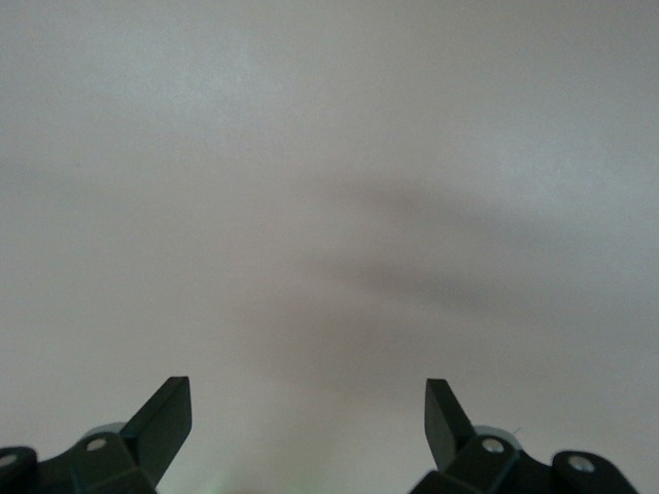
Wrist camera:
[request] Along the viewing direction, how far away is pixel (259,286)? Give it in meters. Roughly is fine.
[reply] 0.55 m
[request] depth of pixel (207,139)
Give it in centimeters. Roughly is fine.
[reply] 50 cm
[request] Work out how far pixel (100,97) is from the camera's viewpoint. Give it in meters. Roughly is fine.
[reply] 0.49 m
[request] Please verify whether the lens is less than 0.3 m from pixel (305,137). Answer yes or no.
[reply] no
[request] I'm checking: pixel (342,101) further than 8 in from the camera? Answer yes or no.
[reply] yes
